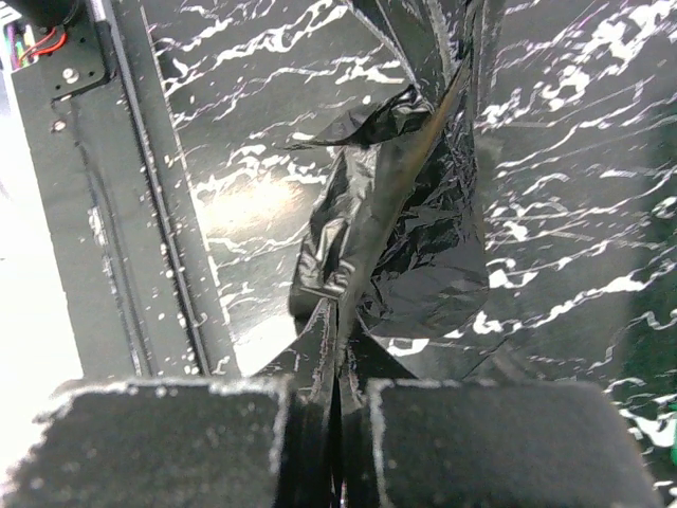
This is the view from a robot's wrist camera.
Operator: Which is at a greater distance from the camera, pixel (36, 242) or pixel (574, 176)?
Robot: pixel (36, 242)
Operator: Can you tell how far pixel (154, 209) is from the camera (centimeters)?
Robot: 42.5
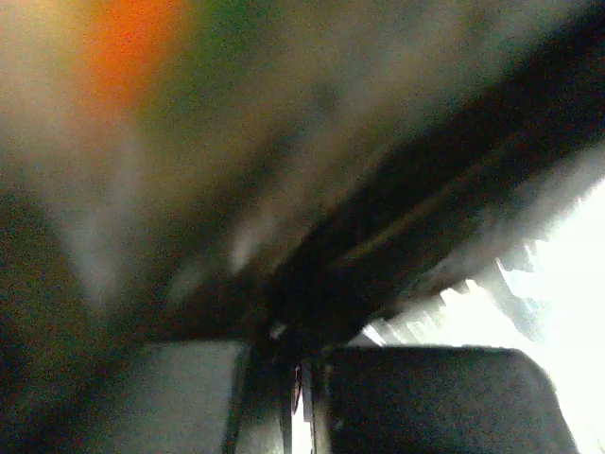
Operator: Can you tell how far pixel (530, 298) is from the camera (centimeters)?
Robot: 23.0
